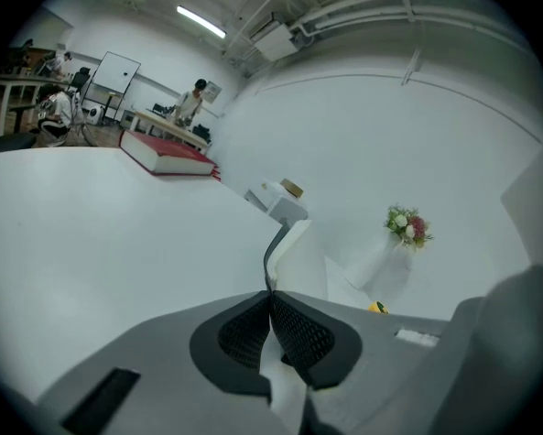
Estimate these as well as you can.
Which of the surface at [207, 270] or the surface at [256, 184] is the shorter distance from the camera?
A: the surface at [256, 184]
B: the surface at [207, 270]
B
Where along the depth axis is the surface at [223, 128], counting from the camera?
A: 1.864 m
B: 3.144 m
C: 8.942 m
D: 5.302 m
B
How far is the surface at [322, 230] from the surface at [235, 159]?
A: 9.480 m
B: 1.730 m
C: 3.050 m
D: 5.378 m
B
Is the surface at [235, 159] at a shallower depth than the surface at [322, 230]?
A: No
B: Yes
A
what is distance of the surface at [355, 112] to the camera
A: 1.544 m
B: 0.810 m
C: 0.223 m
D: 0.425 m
B
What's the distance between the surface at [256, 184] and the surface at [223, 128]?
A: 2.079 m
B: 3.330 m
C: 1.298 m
B
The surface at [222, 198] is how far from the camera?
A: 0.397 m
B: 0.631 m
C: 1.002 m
A
